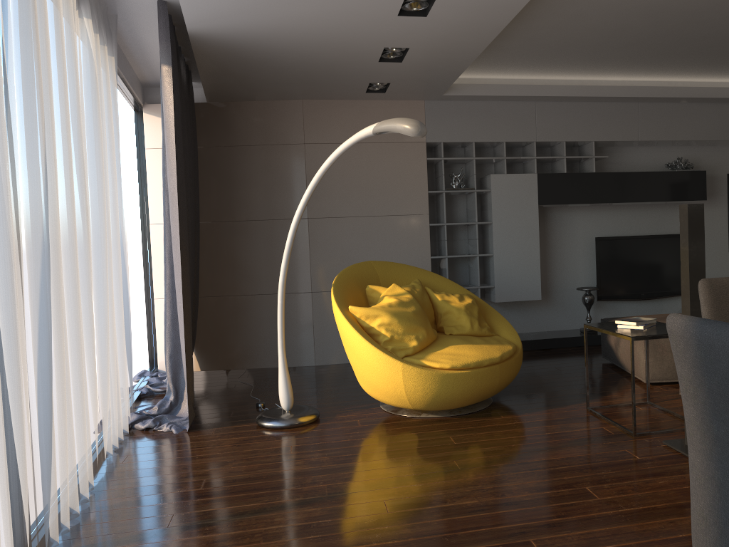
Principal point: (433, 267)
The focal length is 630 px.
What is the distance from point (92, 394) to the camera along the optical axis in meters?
3.08

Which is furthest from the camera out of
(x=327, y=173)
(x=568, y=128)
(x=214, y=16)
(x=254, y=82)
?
(x=568, y=128)

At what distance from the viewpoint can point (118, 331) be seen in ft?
12.6

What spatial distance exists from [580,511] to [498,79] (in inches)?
178

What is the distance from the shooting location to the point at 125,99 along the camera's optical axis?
509 centimetres

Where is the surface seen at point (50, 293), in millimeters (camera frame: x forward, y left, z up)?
(2348, 1437, -99)

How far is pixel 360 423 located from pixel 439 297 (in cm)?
114

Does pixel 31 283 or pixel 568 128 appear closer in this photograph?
pixel 31 283

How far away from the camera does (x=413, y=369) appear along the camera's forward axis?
3711 millimetres

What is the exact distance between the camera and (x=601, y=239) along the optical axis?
6757 millimetres

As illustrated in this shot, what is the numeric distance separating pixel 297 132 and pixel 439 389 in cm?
316

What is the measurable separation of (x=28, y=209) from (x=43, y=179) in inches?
4.8

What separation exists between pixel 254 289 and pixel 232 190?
0.94 m

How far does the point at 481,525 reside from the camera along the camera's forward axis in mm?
2476

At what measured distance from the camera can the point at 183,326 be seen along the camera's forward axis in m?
3.90

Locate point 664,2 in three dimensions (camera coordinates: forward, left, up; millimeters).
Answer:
(4251, -1571, 1796)

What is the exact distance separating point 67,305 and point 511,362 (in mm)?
2636

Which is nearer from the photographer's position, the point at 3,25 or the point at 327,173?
the point at 3,25

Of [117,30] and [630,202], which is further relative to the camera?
[630,202]

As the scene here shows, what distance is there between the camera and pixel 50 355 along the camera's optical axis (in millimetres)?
2343

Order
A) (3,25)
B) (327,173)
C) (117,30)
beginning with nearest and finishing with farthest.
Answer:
(3,25), (117,30), (327,173)

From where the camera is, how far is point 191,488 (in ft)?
9.81

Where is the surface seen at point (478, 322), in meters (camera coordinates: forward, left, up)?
(4.56, -0.33, -0.40)
